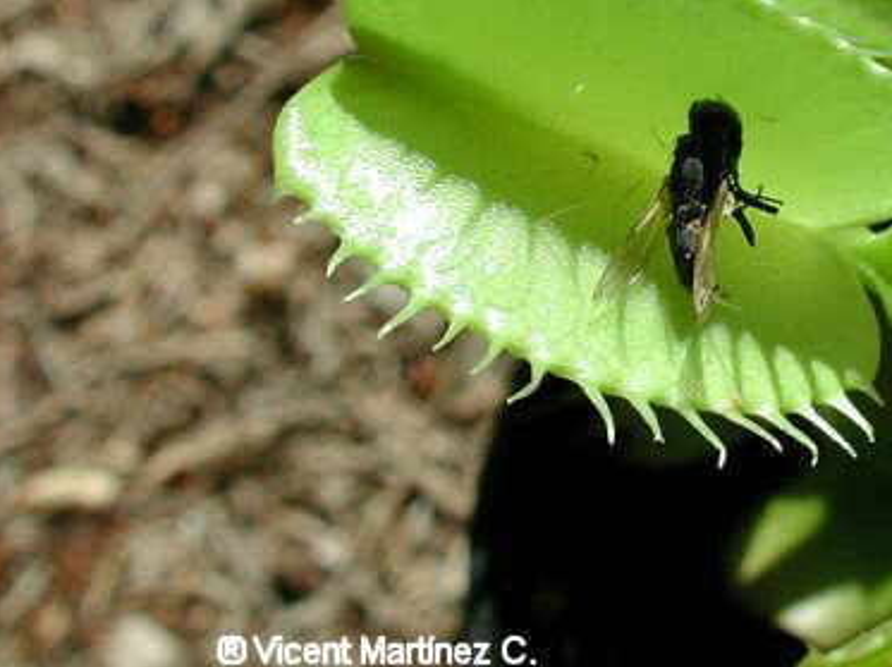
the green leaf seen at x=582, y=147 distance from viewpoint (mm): 94
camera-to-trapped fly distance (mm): 89
